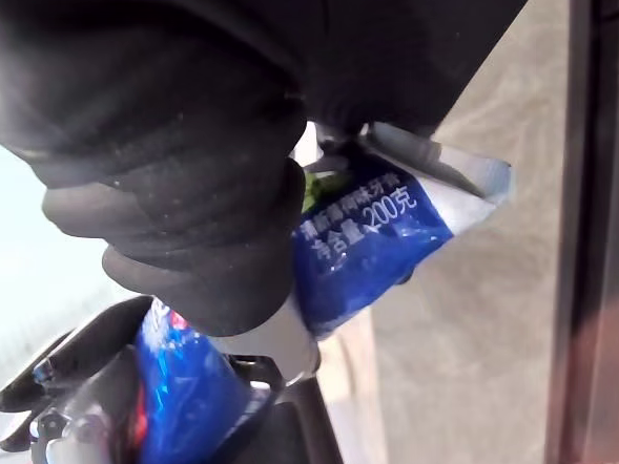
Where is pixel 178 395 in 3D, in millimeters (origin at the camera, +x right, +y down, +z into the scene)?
(-32, 40, 77)

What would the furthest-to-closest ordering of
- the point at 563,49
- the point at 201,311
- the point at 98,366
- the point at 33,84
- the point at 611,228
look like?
the point at 611,228, the point at 563,49, the point at 98,366, the point at 201,311, the point at 33,84

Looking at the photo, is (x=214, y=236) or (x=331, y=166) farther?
(x=331, y=166)

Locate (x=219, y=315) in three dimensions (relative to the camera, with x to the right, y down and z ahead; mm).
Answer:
(-19, 17, 64)

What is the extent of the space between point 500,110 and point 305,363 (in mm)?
188

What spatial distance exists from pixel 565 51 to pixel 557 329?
0.630 ft

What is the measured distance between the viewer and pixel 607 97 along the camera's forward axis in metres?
0.197

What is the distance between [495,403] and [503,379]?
2.3cm

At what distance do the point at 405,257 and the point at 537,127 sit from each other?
0.173 metres

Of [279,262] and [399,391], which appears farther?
[399,391]

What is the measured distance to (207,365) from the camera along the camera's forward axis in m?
0.077

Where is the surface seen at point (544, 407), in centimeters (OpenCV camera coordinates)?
(19.7, 14.8, 26.0)

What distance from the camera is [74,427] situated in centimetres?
7.1

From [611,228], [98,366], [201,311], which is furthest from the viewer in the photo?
[611,228]

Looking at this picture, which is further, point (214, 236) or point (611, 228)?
point (611, 228)

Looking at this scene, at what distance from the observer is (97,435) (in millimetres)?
73

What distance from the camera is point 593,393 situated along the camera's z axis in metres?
0.265

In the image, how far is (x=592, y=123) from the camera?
200mm

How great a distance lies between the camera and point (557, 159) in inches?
7.93

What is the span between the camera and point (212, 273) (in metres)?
0.057

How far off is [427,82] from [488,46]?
1.3cm

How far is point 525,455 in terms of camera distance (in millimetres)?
272
